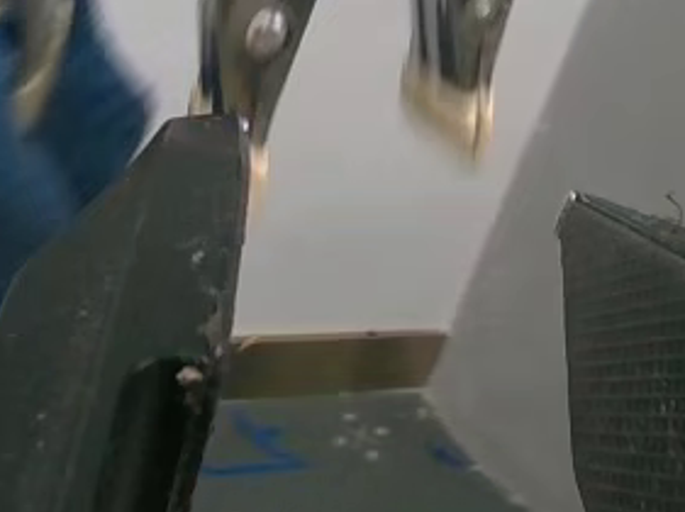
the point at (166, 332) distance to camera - 7 centimeters
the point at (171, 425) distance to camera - 7 centimeters
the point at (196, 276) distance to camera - 7 centimeters
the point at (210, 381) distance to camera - 7 centimeters
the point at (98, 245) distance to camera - 7 centimeters
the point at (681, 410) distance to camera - 8 centimeters
